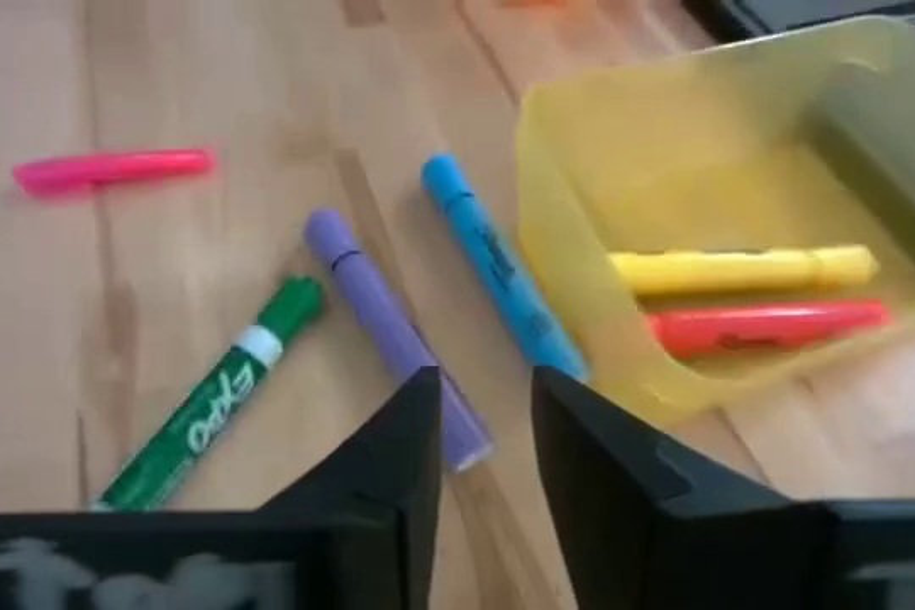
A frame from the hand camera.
in-plane offset from the tool axis to the yellow bin at pixel (585, 138) ... right: 4.9 cm, up: 3.8 cm
range to the yellow bin at pixel (585, 138) ... 23.3 cm
fingertip plane to the purple marker at pixel (393, 339) ... 9.1 cm
the purple marker at pixel (393, 339) horizontal side vs hand ... left
